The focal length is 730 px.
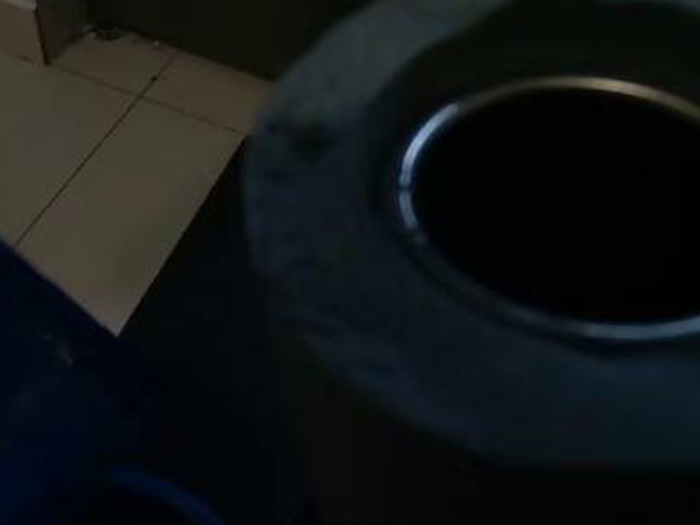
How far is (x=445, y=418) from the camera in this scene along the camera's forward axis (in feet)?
0.122

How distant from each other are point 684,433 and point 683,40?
3.0 centimetres

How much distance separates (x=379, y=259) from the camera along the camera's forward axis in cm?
4.3

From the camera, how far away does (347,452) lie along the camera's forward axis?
0.142 ft

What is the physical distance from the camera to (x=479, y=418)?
37 mm

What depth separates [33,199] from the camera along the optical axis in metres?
0.994

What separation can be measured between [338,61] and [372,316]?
0.79 inches

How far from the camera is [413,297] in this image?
0.136 feet

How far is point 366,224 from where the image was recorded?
0.044 m

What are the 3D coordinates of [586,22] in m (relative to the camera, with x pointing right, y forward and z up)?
(0.017, 0.052, 0.017)

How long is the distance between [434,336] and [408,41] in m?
0.022

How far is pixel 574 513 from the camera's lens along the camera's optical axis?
0.122 feet

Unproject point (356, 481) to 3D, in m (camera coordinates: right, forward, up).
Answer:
(0.000, 0.045, -0.014)

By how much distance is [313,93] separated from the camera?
0.050 meters

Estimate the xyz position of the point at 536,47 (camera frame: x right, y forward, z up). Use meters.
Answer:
(0.014, 0.053, 0.016)
